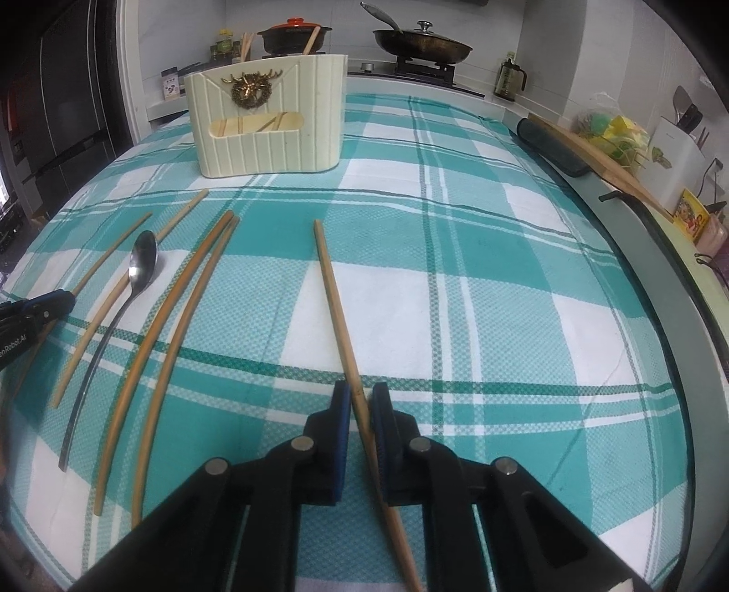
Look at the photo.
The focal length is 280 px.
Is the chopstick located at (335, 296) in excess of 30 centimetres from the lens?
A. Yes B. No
B
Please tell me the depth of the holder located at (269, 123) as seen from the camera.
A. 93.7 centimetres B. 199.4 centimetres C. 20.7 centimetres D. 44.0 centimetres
C
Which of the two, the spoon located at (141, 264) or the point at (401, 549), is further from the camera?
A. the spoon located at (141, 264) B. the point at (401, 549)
A
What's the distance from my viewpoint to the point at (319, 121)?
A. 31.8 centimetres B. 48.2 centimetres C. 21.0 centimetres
C
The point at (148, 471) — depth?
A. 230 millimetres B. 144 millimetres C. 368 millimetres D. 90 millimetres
D
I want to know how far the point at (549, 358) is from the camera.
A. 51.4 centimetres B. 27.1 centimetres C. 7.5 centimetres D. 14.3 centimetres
D
